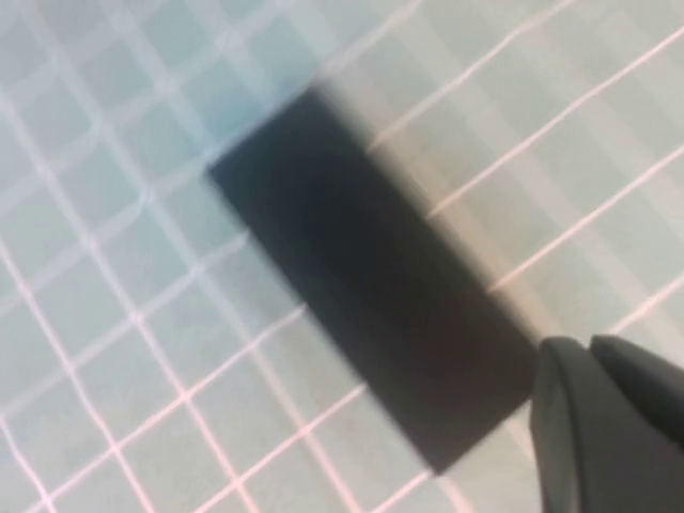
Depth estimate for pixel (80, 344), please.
Looks like 34.6 cm.
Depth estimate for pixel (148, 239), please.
Looks like 35.8 cm.
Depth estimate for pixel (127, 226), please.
Looks like 36.1 cm.
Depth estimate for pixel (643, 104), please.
Looks like 34.2 cm.
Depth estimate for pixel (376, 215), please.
Looks like 28.9 cm.
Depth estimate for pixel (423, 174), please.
Looks like 34.8 cm.
